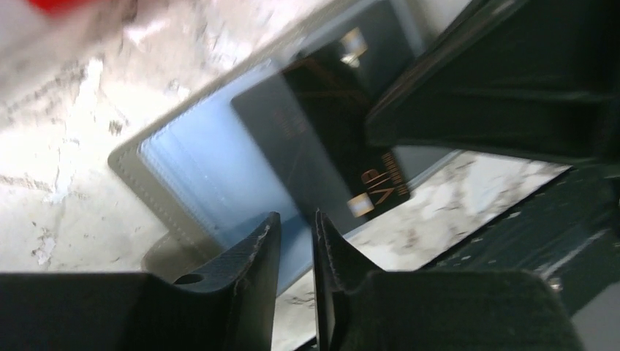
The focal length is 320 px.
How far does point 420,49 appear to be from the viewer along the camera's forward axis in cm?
15.7

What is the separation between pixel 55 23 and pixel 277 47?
0.084 metres

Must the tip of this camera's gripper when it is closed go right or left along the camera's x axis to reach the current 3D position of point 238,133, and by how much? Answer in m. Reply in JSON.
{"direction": "left", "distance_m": 0.026}

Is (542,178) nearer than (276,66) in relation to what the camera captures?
No

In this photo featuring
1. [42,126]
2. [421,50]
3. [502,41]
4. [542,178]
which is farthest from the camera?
[542,178]

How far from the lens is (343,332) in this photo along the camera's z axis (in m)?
0.048

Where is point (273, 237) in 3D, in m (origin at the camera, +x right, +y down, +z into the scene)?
(-0.014, 0.020, 0.108)

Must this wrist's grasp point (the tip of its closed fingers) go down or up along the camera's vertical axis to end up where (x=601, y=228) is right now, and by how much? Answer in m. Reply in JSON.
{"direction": "down", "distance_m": 0.021}

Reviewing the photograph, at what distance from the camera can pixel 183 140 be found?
0.138 metres

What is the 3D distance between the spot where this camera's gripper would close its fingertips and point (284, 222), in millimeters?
10

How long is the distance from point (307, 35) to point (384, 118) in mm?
54

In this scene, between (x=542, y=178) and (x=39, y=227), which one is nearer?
(x=39, y=227)

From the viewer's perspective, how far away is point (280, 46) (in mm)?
145

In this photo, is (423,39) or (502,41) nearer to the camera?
(502,41)

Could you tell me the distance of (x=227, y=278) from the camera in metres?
0.072

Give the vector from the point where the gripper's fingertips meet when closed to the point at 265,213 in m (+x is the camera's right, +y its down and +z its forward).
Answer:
(-0.016, -0.002, 0.004)

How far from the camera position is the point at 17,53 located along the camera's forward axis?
115 millimetres

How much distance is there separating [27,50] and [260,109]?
0.087 m

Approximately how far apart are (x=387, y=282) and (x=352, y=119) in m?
0.124

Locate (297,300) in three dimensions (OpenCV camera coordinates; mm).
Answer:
(-8, 67, 175)

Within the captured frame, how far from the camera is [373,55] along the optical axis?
0.148 m

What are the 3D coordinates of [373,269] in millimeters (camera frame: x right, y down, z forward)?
(16, 24, 83)

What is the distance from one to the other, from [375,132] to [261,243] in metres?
0.068

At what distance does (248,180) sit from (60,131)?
76 mm

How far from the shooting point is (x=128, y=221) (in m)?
0.138

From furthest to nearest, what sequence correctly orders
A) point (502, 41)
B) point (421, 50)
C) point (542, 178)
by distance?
point (542, 178)
point (421, 50)
point (502, 41)

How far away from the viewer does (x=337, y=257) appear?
0.089 meters
